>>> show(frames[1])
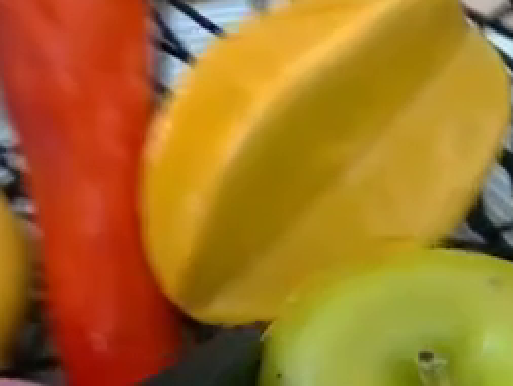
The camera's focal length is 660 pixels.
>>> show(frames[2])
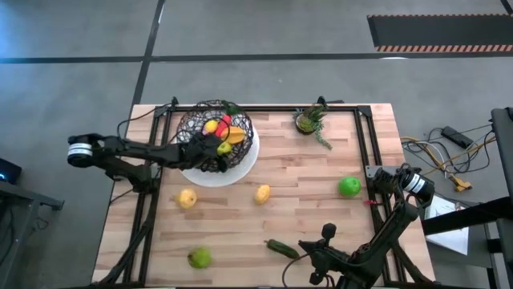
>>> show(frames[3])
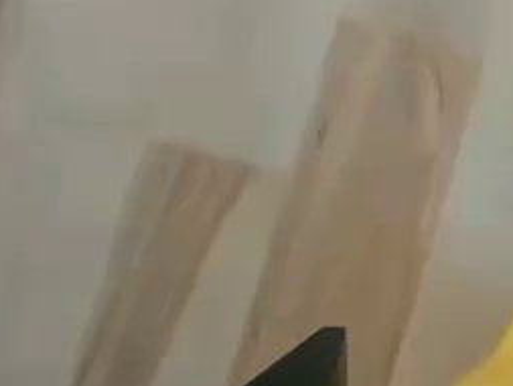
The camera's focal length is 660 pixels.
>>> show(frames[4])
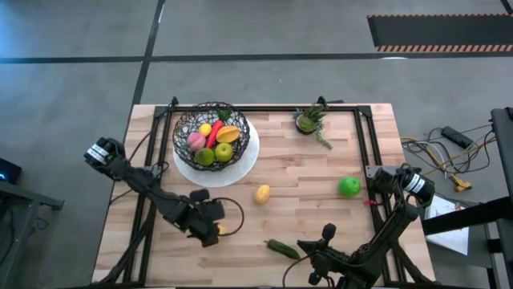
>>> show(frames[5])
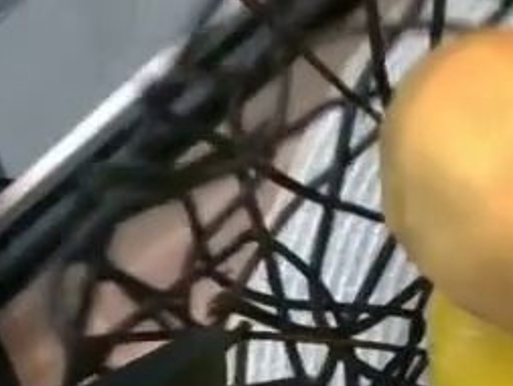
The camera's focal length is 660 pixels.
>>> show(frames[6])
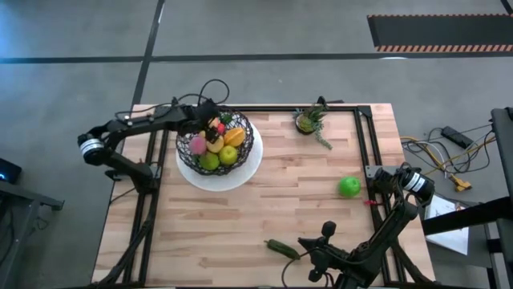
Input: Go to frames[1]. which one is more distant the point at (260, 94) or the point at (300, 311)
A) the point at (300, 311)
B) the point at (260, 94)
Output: B
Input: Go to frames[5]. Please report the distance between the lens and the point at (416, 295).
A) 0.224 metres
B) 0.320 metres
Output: A
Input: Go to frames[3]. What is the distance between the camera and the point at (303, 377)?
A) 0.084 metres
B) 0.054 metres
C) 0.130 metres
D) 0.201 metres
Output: A
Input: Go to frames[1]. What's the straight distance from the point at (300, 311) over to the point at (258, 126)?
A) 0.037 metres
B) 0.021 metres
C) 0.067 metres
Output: A
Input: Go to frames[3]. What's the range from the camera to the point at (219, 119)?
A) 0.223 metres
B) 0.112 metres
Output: A
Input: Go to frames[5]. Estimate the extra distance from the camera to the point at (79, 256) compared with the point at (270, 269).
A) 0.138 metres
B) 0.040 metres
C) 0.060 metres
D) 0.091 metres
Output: B
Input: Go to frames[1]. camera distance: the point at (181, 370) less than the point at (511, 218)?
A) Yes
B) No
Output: A
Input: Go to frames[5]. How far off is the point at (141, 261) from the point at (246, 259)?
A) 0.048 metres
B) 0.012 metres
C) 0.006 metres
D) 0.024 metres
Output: A
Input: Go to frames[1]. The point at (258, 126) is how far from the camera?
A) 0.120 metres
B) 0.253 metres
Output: A
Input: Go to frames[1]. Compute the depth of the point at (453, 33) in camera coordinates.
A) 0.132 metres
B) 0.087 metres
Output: A
